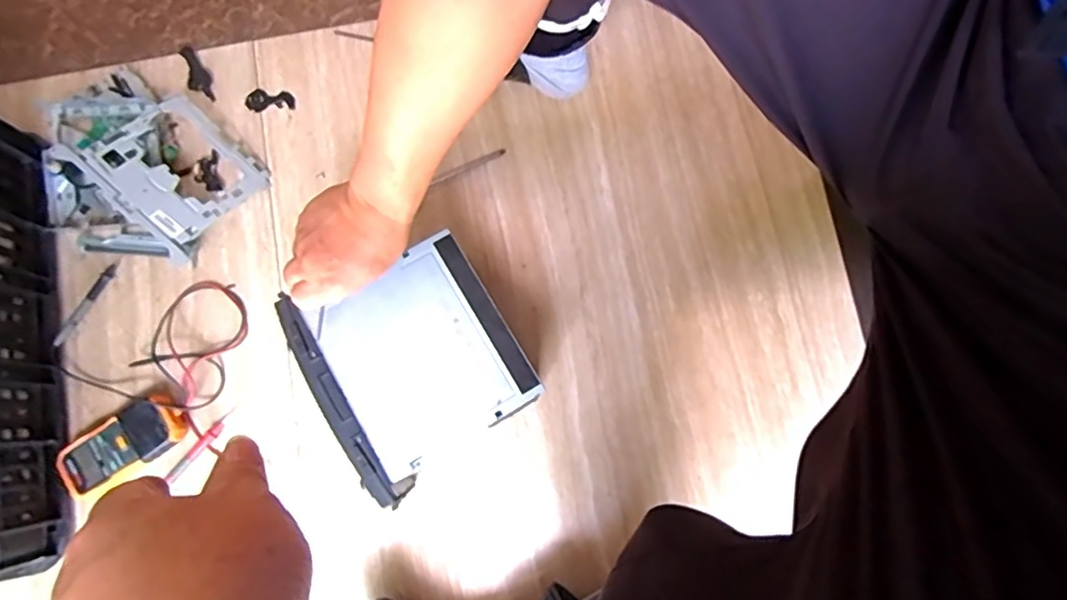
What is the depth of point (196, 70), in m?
0.688
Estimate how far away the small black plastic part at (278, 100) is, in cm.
69.0
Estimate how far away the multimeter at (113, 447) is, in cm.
60.0
